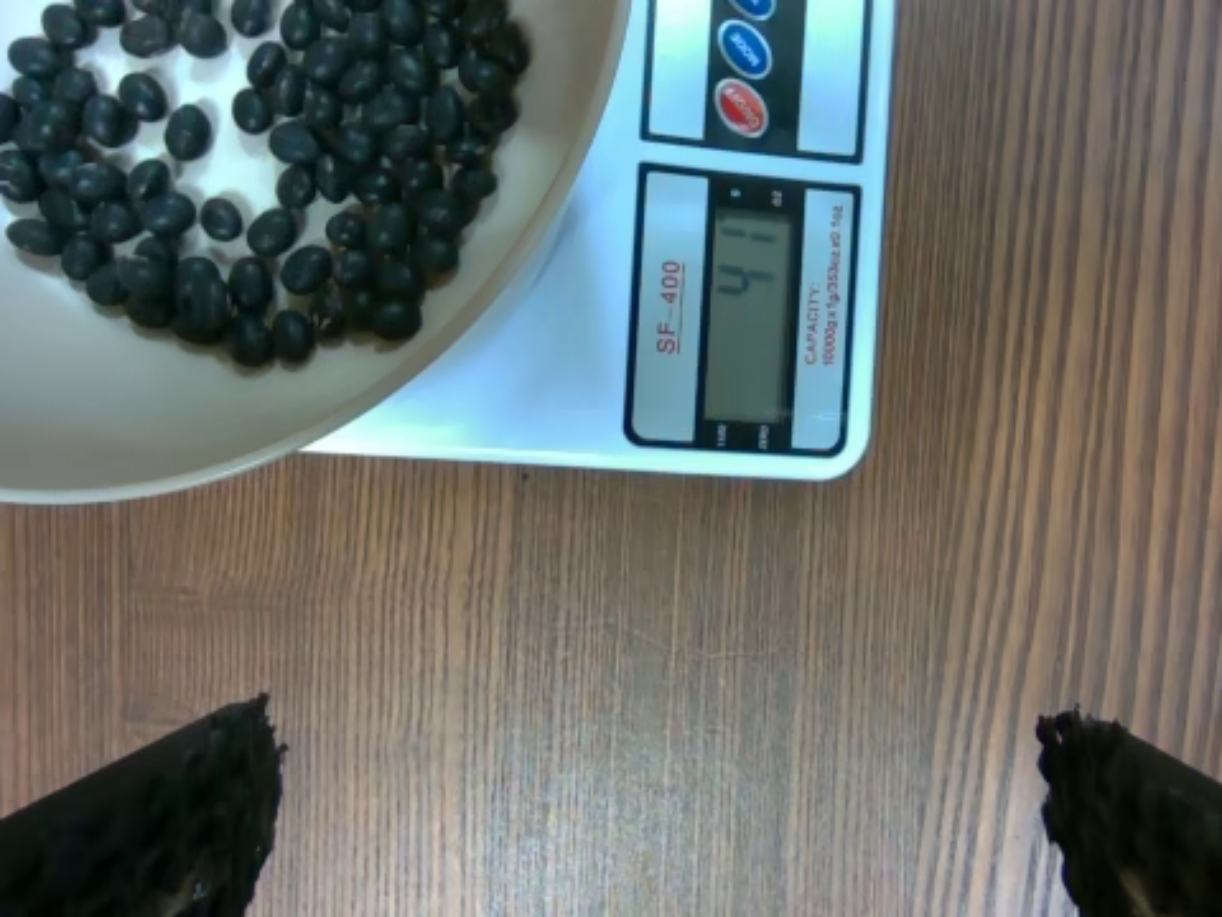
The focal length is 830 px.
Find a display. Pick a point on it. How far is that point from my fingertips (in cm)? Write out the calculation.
Where the fingertips would meet: pixel (674, 753), depth ≈ 9.5 cm
Display: pixel (749, 309), depth ≈ 20.2 cm
Ahead = object depth − fingertip depth = 20.2 − 9.5 = 10.7 cm
Right of the fingertips ≈ 1.7 cm
Down from the fingertips ≈ -7.1 cm
Distance = √(ahead² + right² + down²) = √(10.7² + 1.7² + (-7.1)²) = 13.0 cm
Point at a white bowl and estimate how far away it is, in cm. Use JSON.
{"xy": [36, 406], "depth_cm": 15.0}
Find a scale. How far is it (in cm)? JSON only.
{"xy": [670, 355], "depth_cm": 20.0}
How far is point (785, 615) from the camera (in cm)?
22.3
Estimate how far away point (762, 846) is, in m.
0.225
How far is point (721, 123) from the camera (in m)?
0.200
